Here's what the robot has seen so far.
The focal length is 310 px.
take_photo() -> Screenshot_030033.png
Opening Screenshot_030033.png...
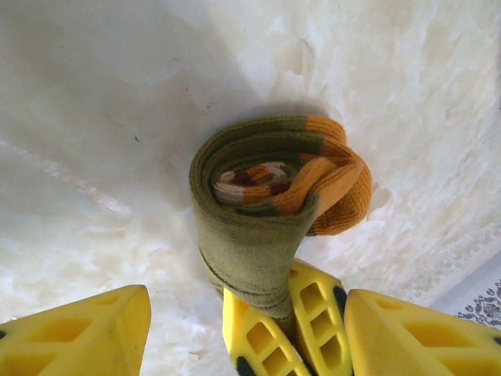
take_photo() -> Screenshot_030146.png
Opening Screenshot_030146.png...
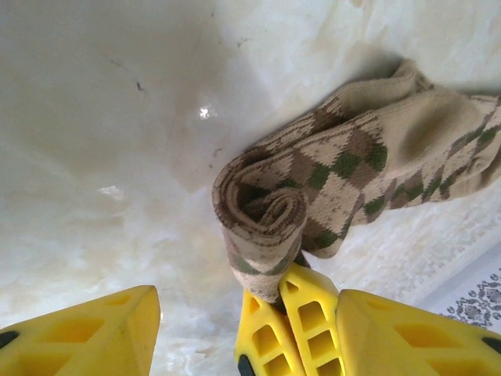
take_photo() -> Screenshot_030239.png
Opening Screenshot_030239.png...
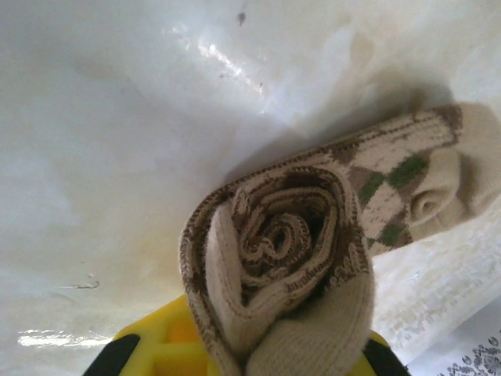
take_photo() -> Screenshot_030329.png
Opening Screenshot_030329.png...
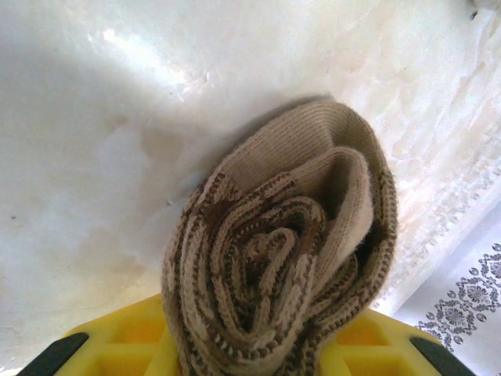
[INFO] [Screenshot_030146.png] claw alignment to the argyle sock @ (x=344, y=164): Right: 1.6 inches, up: 1.0 inches.
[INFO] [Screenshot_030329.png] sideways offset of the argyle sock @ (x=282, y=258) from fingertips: Right: 0.3 inches.
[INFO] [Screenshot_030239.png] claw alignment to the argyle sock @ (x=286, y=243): Right: 0.4 inches, up: 0.9 inches.
